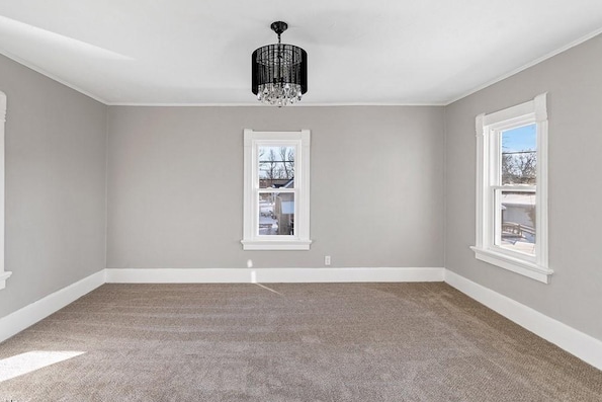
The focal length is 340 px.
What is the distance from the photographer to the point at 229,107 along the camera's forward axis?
459 cm

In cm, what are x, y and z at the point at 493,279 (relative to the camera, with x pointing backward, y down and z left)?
(-369, 86, -208)

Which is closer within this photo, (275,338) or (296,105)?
(275,338)

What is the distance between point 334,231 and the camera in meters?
4.67

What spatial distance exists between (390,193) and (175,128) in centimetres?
308

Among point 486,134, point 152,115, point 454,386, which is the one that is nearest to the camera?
point 454,386

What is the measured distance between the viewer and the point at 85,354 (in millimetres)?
2589

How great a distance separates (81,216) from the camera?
397cm

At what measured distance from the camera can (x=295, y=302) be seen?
385cm

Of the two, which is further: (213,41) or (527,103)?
(527,103)

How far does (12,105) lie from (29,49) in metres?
0.53

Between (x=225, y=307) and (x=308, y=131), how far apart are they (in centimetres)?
248

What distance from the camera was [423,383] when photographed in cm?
228

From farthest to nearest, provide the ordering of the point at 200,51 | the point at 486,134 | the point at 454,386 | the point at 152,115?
the point at 152,115, the point at 486,134, the point at 200,51, the point at 454,386

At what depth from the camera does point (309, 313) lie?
352cm

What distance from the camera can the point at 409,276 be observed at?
468cm

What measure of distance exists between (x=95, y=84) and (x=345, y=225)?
3.47 m

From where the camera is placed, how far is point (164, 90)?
12.9 feet

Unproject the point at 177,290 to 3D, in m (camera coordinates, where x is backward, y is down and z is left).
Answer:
(-4.25, 1.13, 1.57)

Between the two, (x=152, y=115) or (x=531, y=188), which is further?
(x=152, y=115)

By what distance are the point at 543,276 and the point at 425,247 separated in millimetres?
1782

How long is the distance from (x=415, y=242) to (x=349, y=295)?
50.7 inches

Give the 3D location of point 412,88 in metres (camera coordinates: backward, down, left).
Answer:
(-3.94, -1.31, -1.30)
